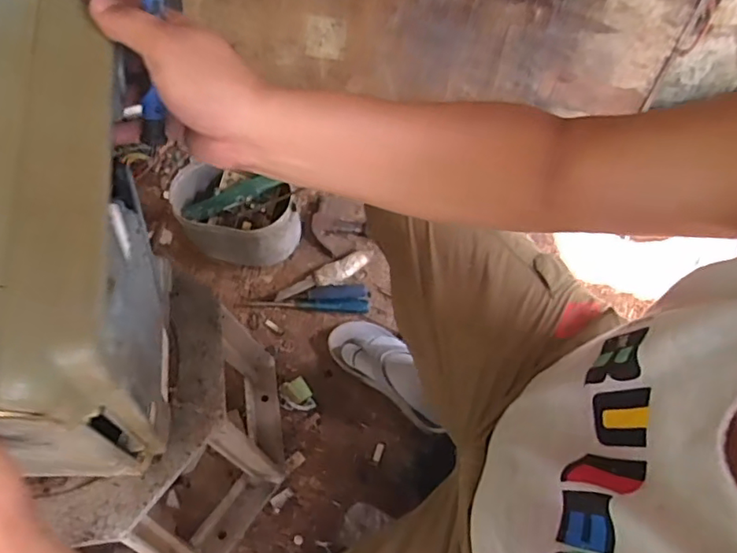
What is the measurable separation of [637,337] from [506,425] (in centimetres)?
17.9

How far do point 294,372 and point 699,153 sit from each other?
83.4cm

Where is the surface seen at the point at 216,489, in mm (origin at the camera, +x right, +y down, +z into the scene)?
(-258, 362, 930)

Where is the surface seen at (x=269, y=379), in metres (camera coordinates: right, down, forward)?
(-0.181, 0.187, 1.006)

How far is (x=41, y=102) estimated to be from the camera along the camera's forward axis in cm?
29.1

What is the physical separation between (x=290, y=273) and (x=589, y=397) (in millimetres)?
810

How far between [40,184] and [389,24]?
905 millimetres

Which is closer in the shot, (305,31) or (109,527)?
(109,527)

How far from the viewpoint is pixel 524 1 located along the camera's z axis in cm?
99.7

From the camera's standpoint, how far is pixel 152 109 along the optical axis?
1.120 feet

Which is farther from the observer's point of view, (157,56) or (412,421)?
(412,421)

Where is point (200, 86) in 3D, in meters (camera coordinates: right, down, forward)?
(-0.094, -0.106, 0.303)

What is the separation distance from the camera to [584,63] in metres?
1.048

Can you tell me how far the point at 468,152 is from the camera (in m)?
0.377

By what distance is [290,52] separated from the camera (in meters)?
1.124

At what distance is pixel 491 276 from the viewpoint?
1.960 feet

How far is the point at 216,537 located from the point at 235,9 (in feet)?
3.164

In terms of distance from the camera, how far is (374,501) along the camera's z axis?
0.936m

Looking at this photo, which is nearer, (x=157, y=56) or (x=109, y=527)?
(x=157, y=56)

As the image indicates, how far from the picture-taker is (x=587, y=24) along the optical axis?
1.003m

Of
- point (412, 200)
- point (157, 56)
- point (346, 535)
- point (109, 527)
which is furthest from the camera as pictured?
point (346, 535)

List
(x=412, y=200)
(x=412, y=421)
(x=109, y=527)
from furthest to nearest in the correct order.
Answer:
1. (x=412, y=421)
2. (x=109, y=527)
3. (x=412, y=200)

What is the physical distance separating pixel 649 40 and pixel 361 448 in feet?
2.801
